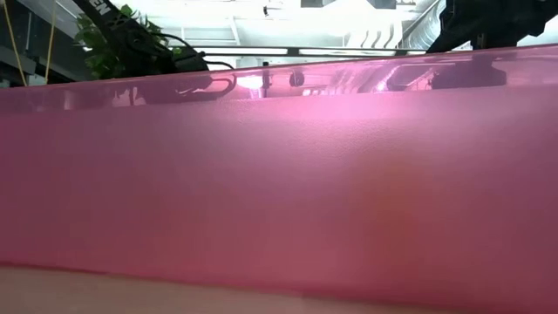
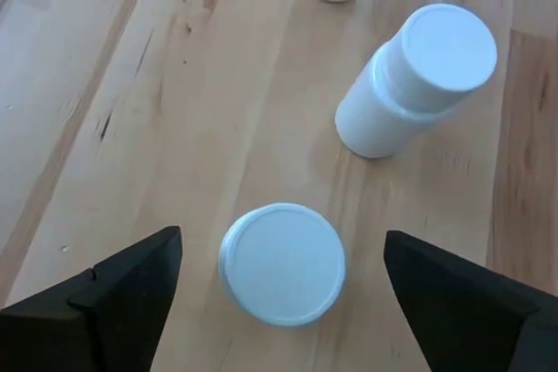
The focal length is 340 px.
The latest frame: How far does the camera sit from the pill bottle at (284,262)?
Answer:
96 mm
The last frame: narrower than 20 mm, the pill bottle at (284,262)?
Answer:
no
